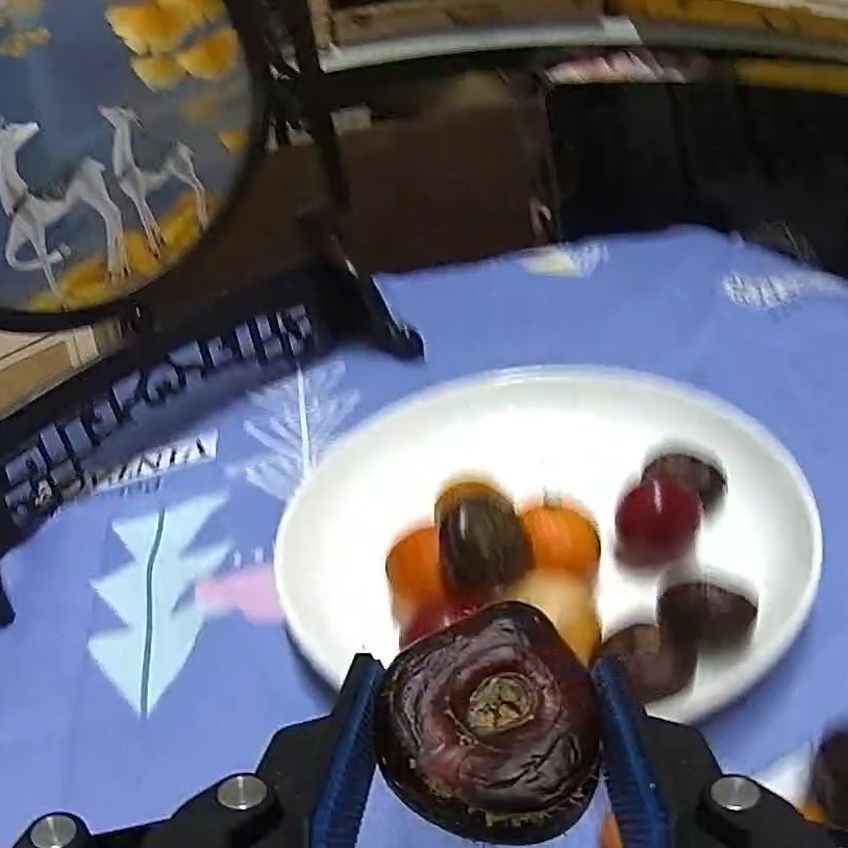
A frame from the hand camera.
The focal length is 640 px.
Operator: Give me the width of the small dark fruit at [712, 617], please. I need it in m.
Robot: Maybe 0.025 m.
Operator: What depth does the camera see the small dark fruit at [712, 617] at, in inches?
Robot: Around 9.0 in.
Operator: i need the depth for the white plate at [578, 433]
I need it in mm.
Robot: Looks like 379 mm.
